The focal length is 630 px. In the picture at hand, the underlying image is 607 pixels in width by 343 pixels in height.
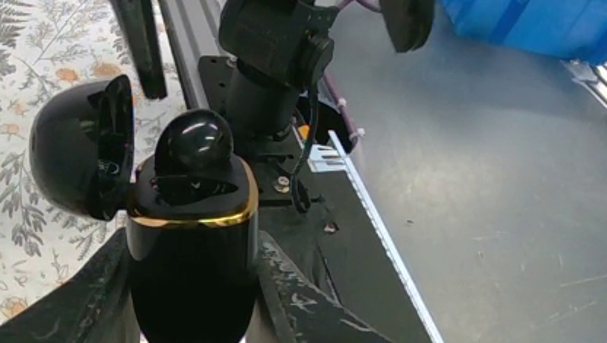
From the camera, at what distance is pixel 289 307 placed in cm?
9.5

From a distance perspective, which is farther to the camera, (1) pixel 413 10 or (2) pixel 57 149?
(1) pixel 413 10

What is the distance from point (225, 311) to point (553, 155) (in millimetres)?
656

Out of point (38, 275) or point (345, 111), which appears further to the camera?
point (345, 111)

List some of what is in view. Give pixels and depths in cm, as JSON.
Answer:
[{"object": "glossy black charging case", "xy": [191, 299], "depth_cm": 10.2}]

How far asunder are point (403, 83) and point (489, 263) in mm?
246

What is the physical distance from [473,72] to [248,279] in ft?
2.36

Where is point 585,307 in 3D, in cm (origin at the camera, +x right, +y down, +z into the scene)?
(22.4, 11.0, 54.9)

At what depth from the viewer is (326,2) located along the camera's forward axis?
46.7 cm

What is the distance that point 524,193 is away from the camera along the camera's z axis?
63.7 cm

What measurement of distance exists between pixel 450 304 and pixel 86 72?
381mm

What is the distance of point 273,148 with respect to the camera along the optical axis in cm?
55.5

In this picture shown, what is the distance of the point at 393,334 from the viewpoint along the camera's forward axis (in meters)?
0.46

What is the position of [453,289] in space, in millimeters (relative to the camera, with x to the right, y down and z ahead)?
(114, 93, 517)

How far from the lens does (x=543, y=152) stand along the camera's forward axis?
0.70 m

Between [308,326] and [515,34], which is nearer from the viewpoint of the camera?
[308,326]

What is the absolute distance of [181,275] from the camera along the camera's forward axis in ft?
0.33

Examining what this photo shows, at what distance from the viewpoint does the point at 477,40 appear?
84.6 centimetres
